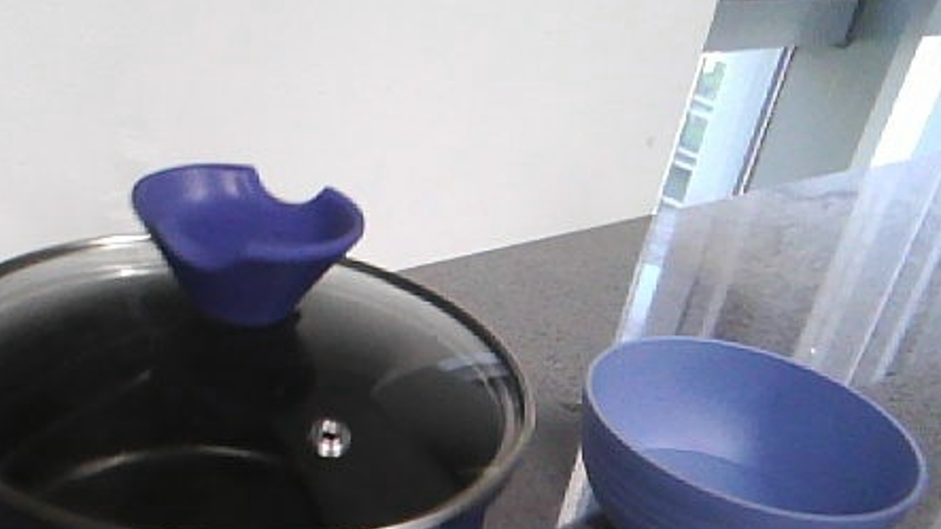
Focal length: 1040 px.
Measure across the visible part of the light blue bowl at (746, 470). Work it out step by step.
Physical span ~ 12.7 cm
Edges: (583, 424), (901, 515)
Apparent span = sqrt((901 - 583)**2 + (515 - 424)**2) = 331 px
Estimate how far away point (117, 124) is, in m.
0.516
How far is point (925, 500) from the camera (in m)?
0.553
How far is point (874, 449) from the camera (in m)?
0.483
